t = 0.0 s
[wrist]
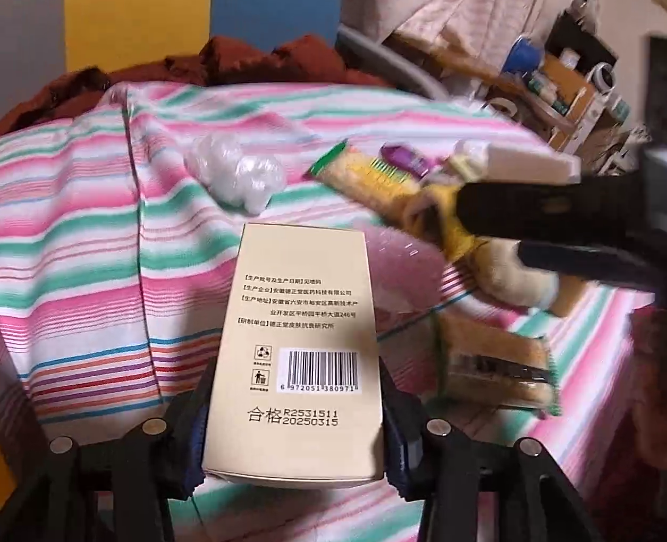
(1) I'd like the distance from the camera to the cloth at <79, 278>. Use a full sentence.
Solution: In camera coordinates, the cloth at <79, 278> has a depth of 15.0 centimetres.
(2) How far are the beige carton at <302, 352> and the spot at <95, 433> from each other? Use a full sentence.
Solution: The Euclidean distance from the beige carton at <302, 352> to the spot at <95, 433> measures 11.1 centimetres.
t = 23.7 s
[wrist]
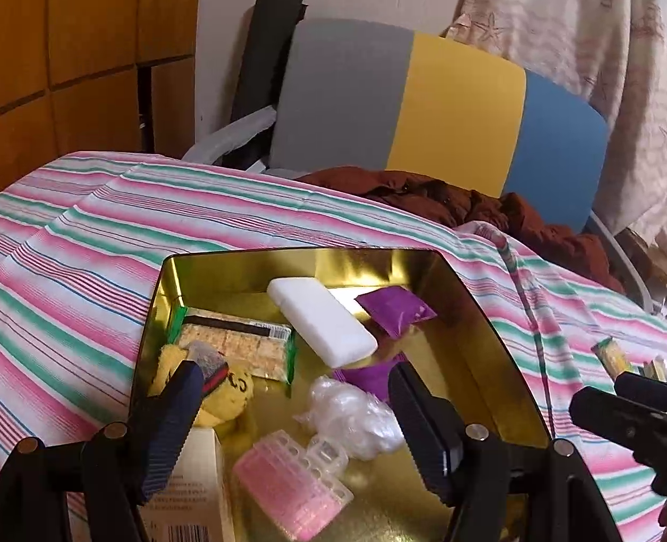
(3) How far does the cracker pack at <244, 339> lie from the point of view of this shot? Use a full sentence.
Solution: Seen from the camera, the cracker pack at <244, 339> lies at a depth of 24.7 centimetres.
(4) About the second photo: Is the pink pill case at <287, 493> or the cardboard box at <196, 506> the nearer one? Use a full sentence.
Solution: The nearer to the camera, of the pink pill case at <287, 493> and the cardboard box at <196, 506>, is the cardboard box.
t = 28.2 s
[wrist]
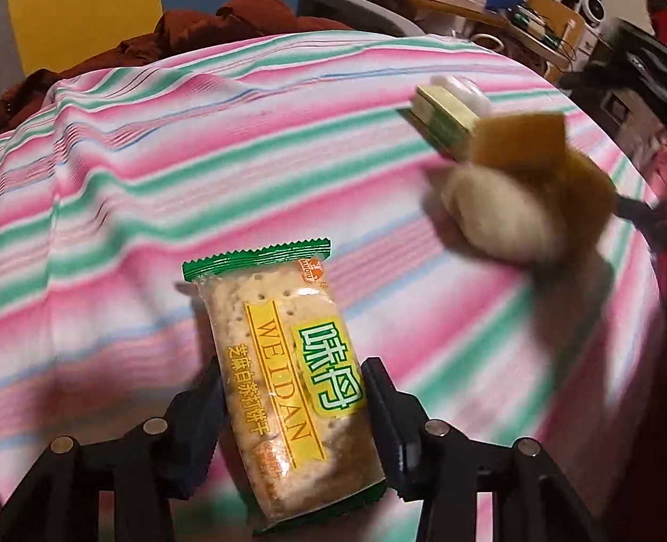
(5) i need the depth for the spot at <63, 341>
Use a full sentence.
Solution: The camera sees the spot at <63, 341> at a depth of 11.1 centimetres.
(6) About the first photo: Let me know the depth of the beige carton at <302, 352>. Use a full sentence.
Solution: From where the picture was taken, the beige carton at <302, 352> is about 9.8 centimetres away.
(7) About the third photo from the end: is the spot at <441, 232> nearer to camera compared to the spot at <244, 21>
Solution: Yes
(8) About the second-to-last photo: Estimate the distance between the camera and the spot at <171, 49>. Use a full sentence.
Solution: The spot at <171, 49> lies at roughly 93.0 centimetres from the camera.
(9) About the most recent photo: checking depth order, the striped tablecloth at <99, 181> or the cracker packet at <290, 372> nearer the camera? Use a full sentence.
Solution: For the striped tablecloth at <99, 181> versus the cracker packet at <290, 372>, closer to the camera is the cracker packet.
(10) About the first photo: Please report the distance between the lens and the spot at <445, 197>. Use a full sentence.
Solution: The estimated depth of the spot at <445, 197> from the camera is 20.6 centimetres.
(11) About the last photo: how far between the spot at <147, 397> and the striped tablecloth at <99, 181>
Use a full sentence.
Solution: From the spot at <147, 397> to the striped tablecloth at <99, 181> it is 12.8 centimetres.
